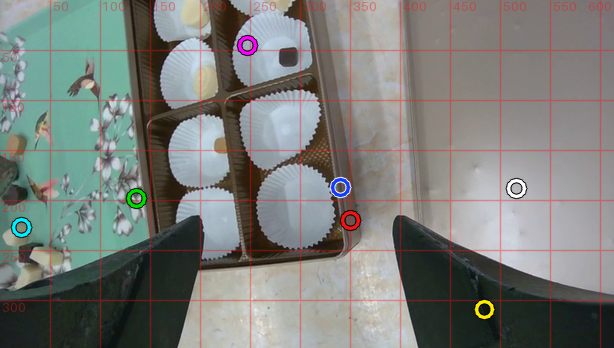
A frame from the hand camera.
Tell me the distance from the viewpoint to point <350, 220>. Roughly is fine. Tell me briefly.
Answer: Its depth is about 0.27 m.
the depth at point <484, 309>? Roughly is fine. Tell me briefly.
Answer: Roughly 0.07 m from the viewpoint.
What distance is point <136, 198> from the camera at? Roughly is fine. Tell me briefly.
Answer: Depth: 0.39 m.
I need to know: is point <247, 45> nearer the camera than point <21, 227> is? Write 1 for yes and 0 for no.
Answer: 1
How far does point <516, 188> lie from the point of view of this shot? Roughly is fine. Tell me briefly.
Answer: Looks like 0.27 m.
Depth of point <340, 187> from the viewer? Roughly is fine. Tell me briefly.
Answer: Its depth is about 0.27 m.
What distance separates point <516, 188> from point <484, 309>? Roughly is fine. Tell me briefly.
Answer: Approximately 0.23 m.
